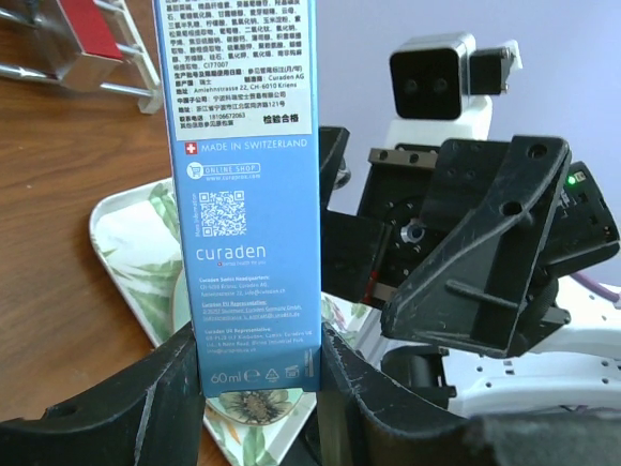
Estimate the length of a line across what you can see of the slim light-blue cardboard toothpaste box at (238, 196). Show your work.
Actual size: about 3.6 cm
Edges: (177, 198), (318, 195)
Apparent size = sqrt((318 - 177)^2 + (198 - 195)^2) = 141 px
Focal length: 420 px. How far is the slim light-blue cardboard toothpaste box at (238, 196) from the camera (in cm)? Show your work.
Depth = focal length * actual size / apparent size = 420 * 3.6 / 141 = 10.7 cm
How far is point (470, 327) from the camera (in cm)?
18.7
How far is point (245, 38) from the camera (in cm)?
9.6
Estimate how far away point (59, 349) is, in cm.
31.5
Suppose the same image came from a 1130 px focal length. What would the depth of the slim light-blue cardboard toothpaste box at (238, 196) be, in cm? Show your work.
Depth = focal length * actual size / apparent size = 1130 * 3.6 / 141 = 28.9 cm
